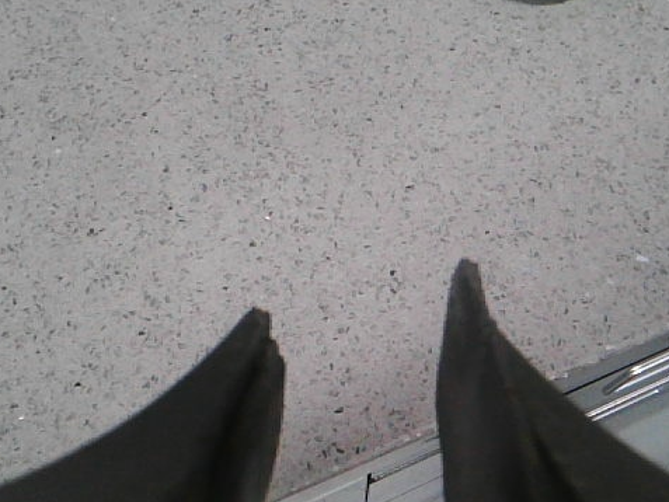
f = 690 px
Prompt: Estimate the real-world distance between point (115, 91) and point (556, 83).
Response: Around 20.9 centimeters.

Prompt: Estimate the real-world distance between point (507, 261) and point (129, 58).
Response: Around 20.4 centimeters.

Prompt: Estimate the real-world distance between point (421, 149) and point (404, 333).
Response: Around 8.7 centimeters.

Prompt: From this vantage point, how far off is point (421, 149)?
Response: Estimated at 30.8 centimeters.

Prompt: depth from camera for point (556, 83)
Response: Close to 32.0 centimeters.

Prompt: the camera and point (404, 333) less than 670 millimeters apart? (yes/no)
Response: yes

